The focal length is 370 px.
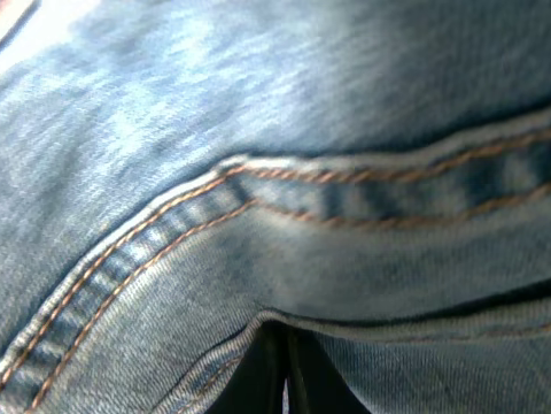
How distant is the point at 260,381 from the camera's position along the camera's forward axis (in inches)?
2.50

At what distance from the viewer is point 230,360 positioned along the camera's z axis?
0.336 ft

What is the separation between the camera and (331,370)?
6.6cm

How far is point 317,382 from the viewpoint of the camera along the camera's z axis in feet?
0.202

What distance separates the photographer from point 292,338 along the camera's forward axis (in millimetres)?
80
